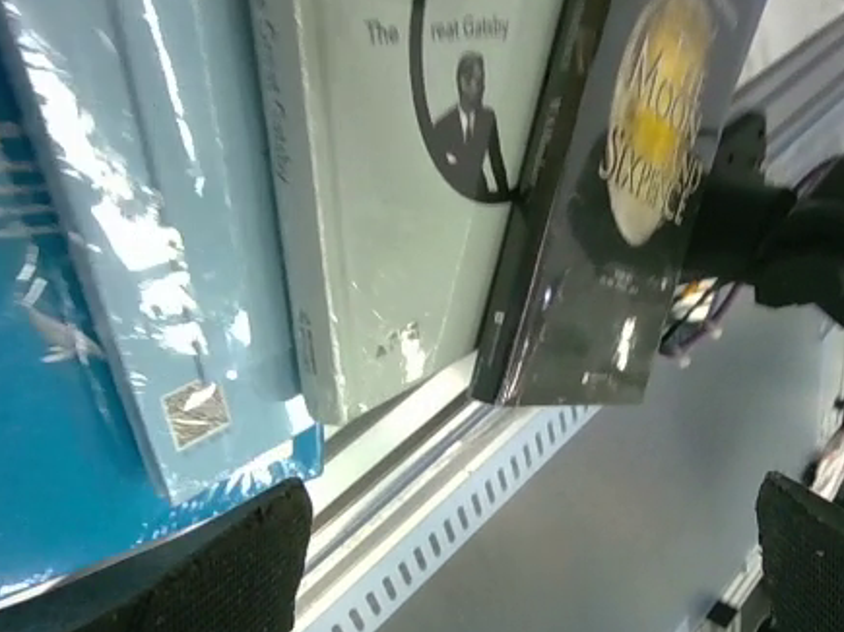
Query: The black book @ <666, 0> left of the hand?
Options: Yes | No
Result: No
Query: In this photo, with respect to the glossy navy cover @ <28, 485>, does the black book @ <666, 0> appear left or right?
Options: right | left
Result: right
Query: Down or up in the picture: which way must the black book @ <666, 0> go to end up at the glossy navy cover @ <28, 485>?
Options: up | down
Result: down
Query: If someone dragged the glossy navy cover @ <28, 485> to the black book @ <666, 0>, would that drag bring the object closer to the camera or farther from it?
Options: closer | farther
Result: farther
